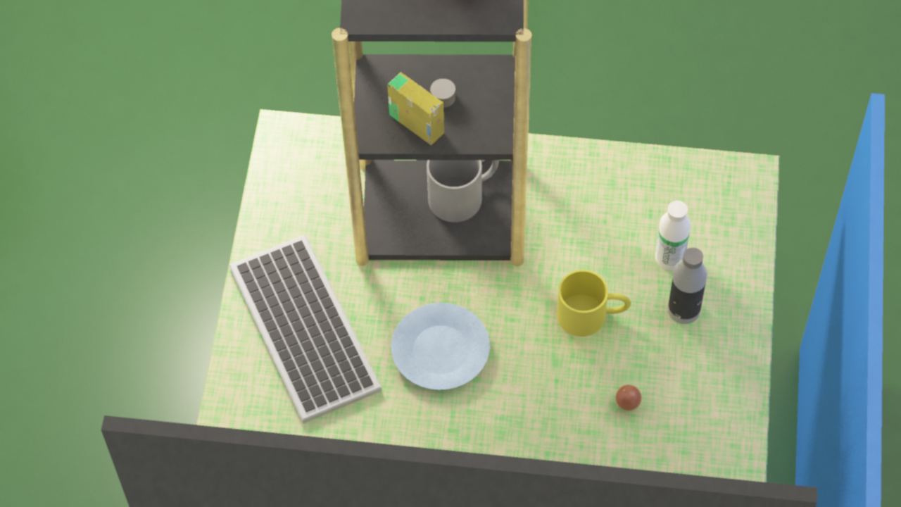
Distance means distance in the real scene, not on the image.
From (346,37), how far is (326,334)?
0.588 m

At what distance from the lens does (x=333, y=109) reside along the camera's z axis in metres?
4.148

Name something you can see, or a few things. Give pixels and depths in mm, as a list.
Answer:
- keyboard [305,329]: 3122 mm
- mug [586,303]: 3150 mm

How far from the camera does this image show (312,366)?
3085 millimetres

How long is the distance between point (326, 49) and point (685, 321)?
137.0cm

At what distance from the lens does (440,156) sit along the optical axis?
2946mm

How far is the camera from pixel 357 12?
2717 mm

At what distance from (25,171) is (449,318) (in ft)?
4.272

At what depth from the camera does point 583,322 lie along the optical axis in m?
3.087

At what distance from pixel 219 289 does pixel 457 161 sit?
0.879 meters

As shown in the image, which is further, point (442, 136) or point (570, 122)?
point (570, 122)

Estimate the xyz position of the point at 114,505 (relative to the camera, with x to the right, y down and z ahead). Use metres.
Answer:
(-0.614, 0.461, 3.700)

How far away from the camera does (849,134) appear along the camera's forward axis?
13.444 feet

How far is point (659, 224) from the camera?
311.2 cm

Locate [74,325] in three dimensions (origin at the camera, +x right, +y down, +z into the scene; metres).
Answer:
(-0.722, 0.139, 3.895)

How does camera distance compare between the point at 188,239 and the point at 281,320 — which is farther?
the point at 188,239

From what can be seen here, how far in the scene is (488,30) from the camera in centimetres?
269.8

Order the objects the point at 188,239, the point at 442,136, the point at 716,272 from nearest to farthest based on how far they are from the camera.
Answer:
the point at 442,136, the point at 716,272, the point at 188,239
